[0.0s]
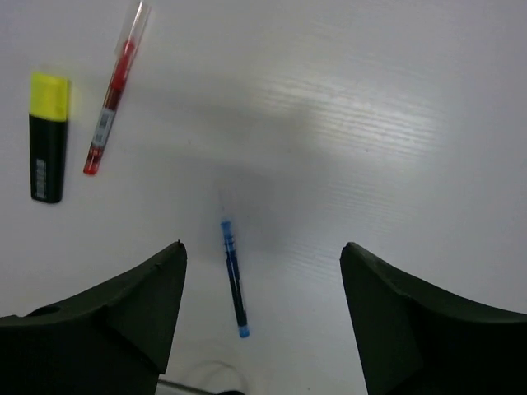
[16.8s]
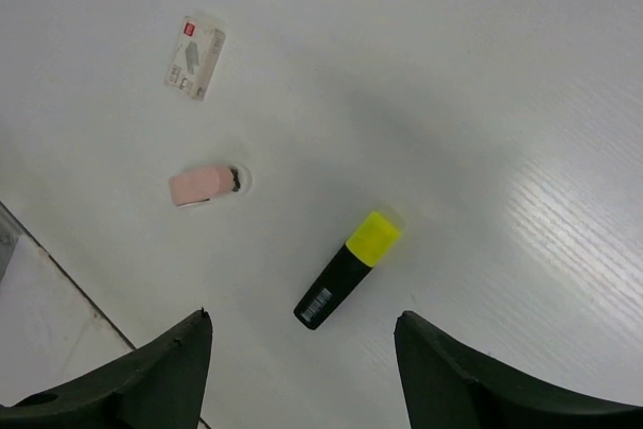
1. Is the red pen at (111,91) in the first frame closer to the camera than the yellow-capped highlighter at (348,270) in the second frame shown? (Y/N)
Y.
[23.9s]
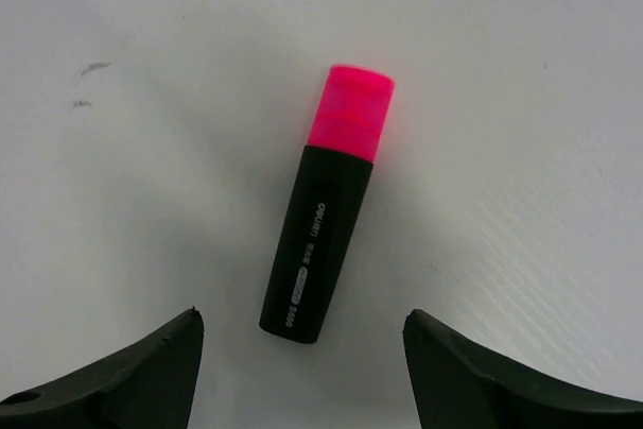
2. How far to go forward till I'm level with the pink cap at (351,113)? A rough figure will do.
6 centimetres.
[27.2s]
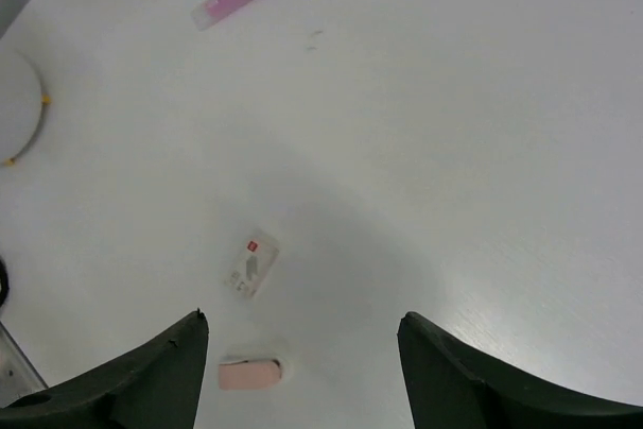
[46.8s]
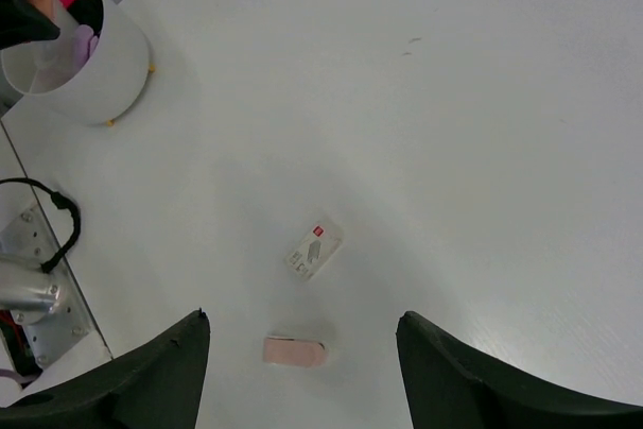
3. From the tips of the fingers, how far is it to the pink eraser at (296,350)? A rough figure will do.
24 centimetres.
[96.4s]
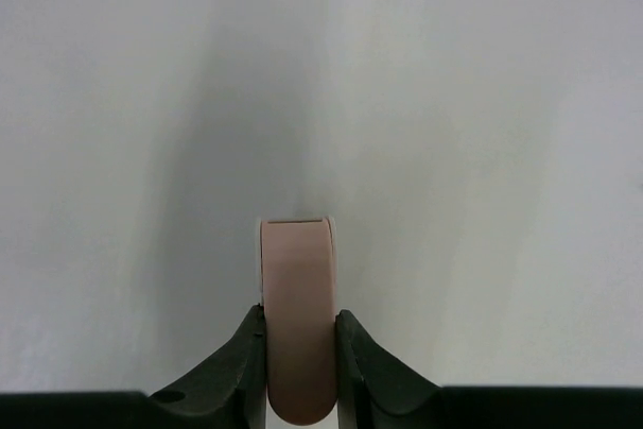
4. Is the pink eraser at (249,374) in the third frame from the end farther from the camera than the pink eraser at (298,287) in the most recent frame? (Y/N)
Y.
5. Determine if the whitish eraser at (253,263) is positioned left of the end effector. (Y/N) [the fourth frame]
Y.
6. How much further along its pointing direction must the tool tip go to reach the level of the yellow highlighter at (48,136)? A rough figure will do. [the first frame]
13 centimetres.
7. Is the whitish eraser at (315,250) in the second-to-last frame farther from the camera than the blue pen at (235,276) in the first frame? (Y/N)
Y.
